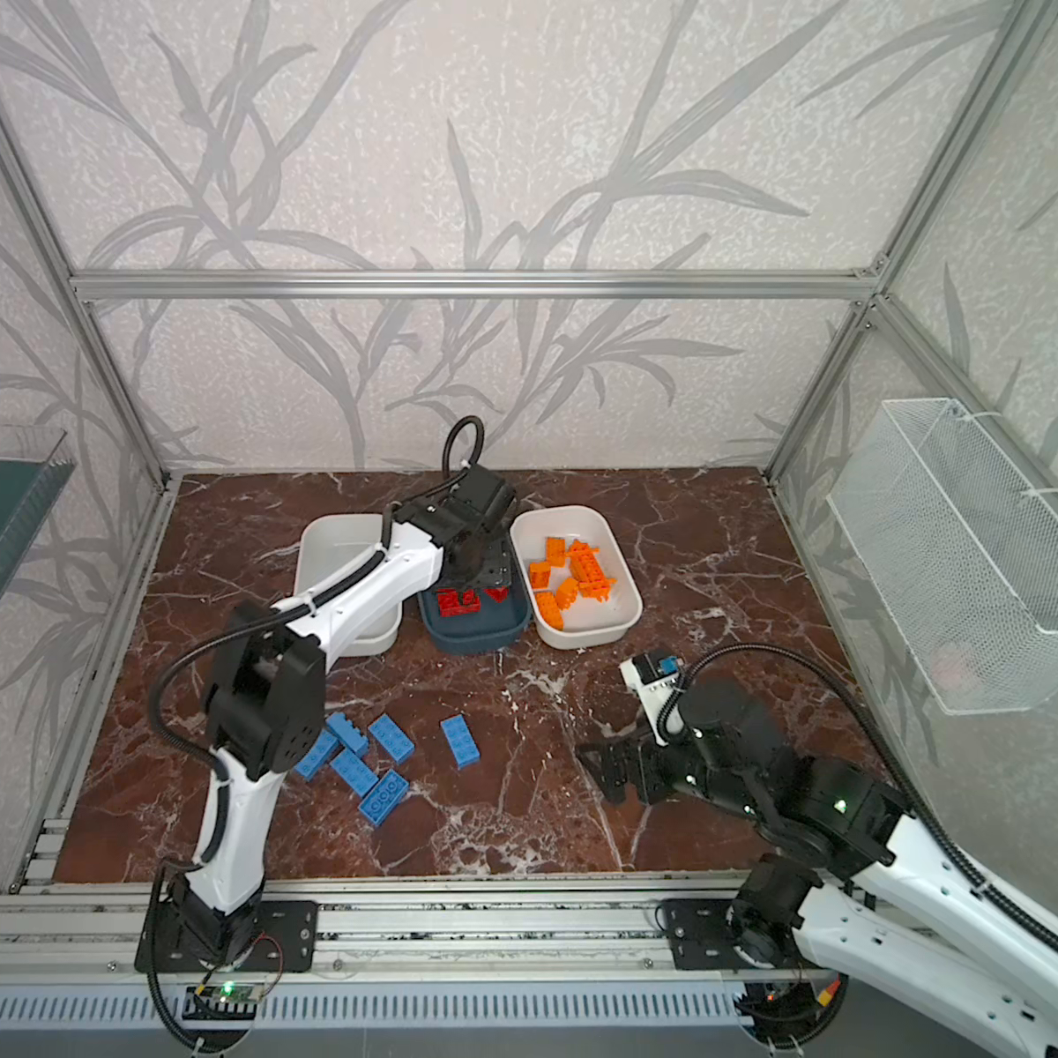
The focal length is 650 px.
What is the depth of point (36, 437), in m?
0.88
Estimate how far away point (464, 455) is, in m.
1.25
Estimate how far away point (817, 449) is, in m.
1.16
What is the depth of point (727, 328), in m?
1.05
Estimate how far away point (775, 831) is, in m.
0.53
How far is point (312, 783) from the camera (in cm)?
86.4
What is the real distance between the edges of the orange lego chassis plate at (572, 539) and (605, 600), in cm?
11.1
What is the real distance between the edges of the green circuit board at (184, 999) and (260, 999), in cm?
8.2
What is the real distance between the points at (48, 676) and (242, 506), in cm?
41.0
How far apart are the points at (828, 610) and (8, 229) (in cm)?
134.8
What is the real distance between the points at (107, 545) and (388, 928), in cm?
76.3
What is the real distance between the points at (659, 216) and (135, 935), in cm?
113.6
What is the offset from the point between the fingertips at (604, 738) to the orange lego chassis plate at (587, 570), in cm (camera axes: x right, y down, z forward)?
4.5, -17.6, 28.4
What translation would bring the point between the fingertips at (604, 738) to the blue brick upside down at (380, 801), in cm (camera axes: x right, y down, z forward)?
-26.7, 10.8, 8.3
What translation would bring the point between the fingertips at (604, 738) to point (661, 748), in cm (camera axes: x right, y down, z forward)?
3.4, -2.1, -9.6
